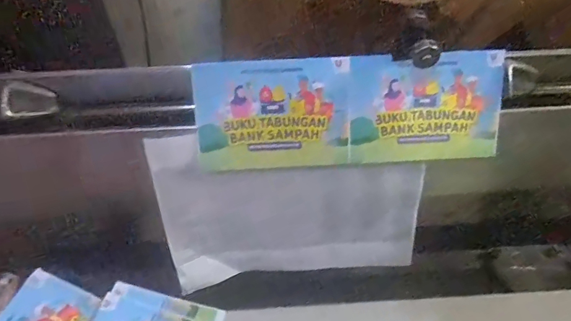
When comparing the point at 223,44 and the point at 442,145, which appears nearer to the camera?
the point at 442,145

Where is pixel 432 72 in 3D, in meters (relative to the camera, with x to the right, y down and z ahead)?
(0.145, -0.086, 0.413)

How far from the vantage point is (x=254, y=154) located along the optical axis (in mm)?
432

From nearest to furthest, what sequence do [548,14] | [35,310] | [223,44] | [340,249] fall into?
[35,310] < [340,249] < [548,14] < [223,44]

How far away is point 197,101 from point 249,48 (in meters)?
0.610

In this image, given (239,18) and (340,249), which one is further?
(239,18)

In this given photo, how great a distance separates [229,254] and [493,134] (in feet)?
1.065

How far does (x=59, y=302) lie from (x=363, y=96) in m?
0.357

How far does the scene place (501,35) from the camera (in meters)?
0.867

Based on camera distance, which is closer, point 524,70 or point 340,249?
point 524,70

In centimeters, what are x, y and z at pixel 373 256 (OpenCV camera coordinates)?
(11.0, 12.1, 52.5)

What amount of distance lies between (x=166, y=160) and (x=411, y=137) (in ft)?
0.827

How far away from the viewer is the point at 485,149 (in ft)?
1.432

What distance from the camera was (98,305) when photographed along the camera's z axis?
16.17 inches

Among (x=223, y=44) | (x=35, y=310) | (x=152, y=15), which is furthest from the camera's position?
(x=223, y=44)

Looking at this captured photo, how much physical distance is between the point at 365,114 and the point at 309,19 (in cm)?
59.1

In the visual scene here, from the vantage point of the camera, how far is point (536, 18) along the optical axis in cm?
79.8

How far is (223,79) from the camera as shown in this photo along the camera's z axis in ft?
1.342

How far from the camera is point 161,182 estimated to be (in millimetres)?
443

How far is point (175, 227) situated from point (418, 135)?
0.282m

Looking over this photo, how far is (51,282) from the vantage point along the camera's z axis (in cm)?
41.3

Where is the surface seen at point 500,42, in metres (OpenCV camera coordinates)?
(0.450, -0.247, 0.880)

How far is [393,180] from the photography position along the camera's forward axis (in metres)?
0.473
